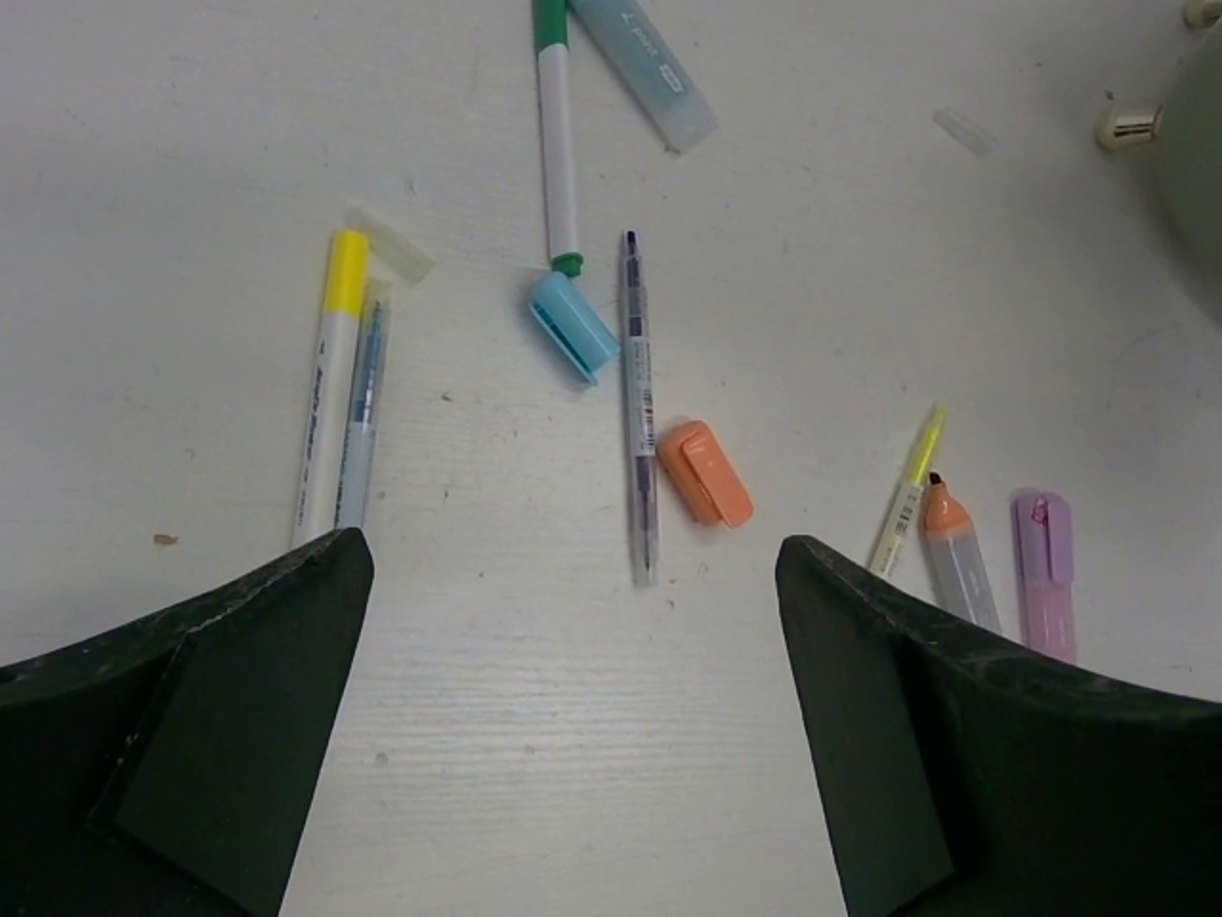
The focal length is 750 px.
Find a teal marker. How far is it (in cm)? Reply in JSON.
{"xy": [569, 253], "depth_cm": 29.1}
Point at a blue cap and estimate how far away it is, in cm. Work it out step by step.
Position in the image: (562, 310)
Edge pixels: (538, 281), (605, 363)
Apparent size = √((605 − 538)² + (363 − 281)²) = 106 px
Physical size ≈ 3.9 cm
Distance = focal length × physical size ÷ apparent size = 750 × 3.9 ÷ 106 = 27.6 cm
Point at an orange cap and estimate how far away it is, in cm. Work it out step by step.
Position in the image: (697, 467)
Edge pixels: (676, 430), (733, 526)
Apparent size = √((733 − 676)² + (526 − 430)²) = 112 px
Physical size ≈ 4.5 cm
Distance = focal length × physical size ÷ apparent size = 750 × 4.5 ÷ 112 = 30.1 cm
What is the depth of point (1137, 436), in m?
0.414
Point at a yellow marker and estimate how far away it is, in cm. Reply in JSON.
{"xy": [905, 505], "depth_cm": 35.1}
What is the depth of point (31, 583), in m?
0.231
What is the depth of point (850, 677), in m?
0.106
